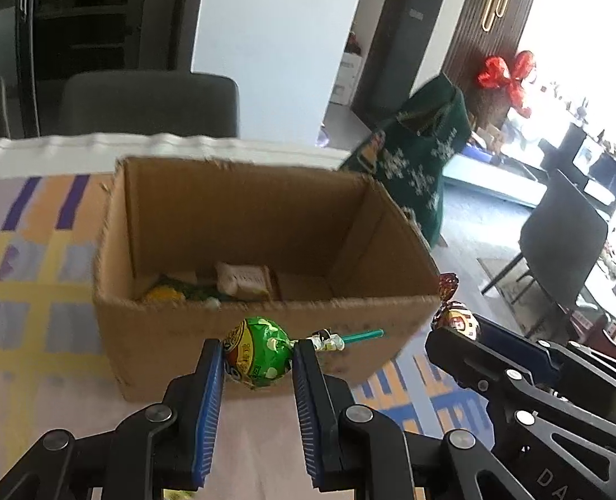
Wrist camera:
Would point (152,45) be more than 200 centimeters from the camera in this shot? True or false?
False
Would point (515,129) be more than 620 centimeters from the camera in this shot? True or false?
False
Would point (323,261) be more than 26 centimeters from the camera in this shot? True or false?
True
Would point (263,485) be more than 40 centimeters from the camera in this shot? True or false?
False
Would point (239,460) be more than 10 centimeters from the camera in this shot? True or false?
True
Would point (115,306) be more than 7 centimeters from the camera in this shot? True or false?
True
